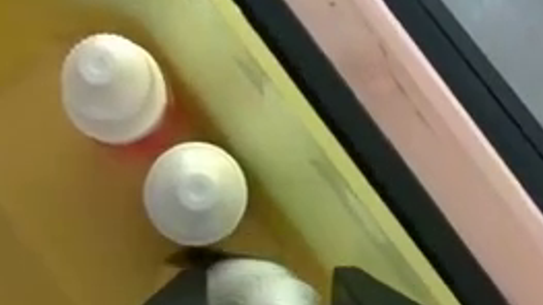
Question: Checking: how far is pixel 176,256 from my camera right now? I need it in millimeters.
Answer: 141 millimeters.

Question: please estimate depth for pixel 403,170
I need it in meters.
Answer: 0.136 meters.

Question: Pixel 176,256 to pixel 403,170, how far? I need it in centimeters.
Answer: 5.0 centimeters.

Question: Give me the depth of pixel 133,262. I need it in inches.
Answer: 5.5 inches.

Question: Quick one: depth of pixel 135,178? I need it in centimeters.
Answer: 14.2 centimeters.

